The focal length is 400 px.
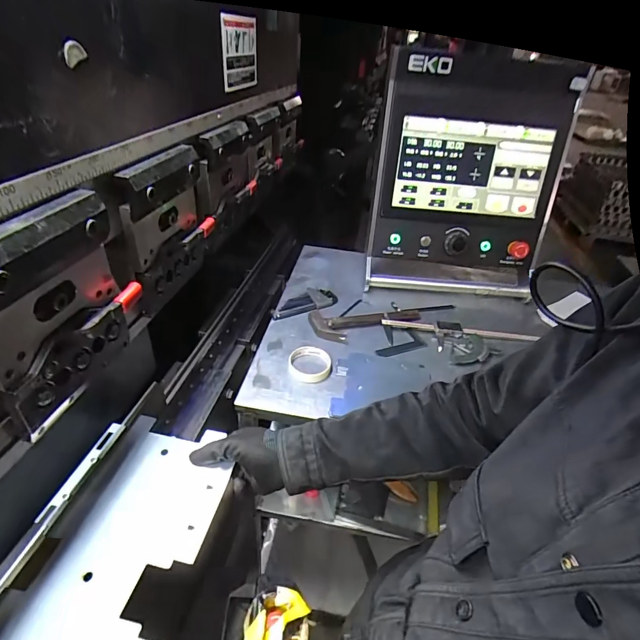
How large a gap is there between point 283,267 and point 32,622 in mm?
883

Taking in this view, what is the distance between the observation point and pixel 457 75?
0.871 metres

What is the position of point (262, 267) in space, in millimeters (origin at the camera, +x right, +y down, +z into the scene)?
(-153, -139, 1051)

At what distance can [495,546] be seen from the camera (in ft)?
0.987

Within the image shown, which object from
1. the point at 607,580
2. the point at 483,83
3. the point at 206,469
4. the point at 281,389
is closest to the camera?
the point at 607,580

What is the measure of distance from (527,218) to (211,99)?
2.474ft

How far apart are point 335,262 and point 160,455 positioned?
2.342 feet

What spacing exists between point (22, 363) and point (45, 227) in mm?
113

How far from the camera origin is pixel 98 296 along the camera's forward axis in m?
0.409

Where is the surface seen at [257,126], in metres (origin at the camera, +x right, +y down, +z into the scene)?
(-0.119, -0.365, 0.751)

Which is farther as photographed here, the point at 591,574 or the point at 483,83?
the point at 483,83

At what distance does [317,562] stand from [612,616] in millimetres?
1274

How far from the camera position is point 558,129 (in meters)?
0.891

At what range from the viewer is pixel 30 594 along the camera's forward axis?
1.278ft

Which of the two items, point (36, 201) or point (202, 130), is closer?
point (36, 201)

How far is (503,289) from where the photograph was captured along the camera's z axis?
1.045 m

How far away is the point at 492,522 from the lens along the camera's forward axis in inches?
12.32

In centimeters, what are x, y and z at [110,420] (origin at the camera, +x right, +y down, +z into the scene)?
(-29.9, 14.3, 56.6)

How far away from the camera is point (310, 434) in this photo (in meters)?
0.492

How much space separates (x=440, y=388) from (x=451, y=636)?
0.251 m

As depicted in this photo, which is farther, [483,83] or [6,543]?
[483,83]

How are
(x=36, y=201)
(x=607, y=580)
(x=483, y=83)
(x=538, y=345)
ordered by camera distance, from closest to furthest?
(x=607, y=580)
(x=36, y=201)
(x=538, y=345)
(x=483, y=83)

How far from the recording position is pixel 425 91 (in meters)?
0.858
